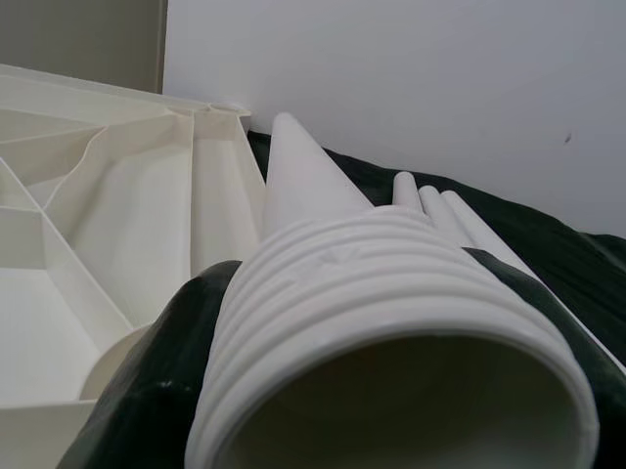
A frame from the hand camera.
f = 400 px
Question: How far is the leg at <392, 323> away from the black cloth at <576, 273> (millimeters)?
Answer: 359 mm

Question: Estimate how far from the lens the point at <537, 191> is. Answer in millimeters.
Answer: 448 mm

Question: Where along the depth axis is the black cloth at <576, 273>, counting from the camera (millimeters)?
Answer: 339 mm

Question: Assess if the tabletop at <97, 225> is at a larger distance from the camera than the leg at <392, 323>.
Answer: yes

Question: What is the Euclidean distance between the tabletop at <97, 225> and the point at <171, 21> (millimeters)?
Answer: 354 mm

